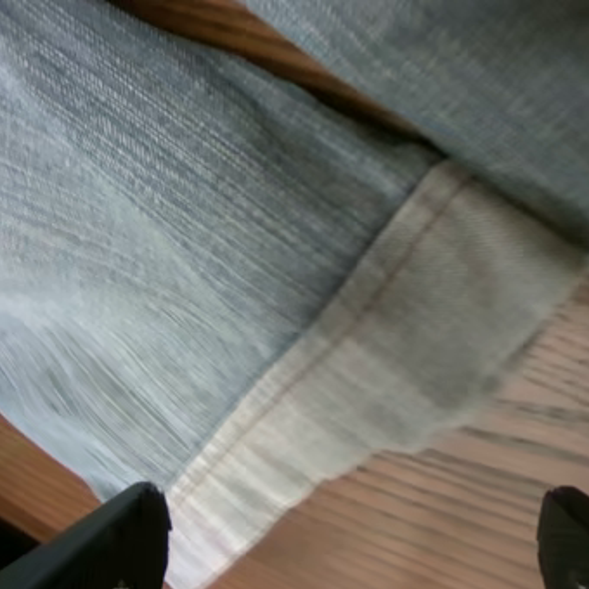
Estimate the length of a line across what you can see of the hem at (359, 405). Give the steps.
Physical span ≈ 4.3 cm
Edge pixels: (290, 348), (413, 450)
Apparent span = √((413 − 290)² + (450 − 348)²) = 160 px
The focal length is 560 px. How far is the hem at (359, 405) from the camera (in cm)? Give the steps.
Depth = focal length × physical span / apparent span = 560 × 4.3 / 160 = 15.1 cm
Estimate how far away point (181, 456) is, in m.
0.19
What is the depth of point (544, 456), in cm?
13.7
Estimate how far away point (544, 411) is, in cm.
13.2
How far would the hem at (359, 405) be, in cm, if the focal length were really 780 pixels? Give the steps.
Depth = focal length × physical span / apparent span = 780 × 4.3 / 160 = 21.0 cm
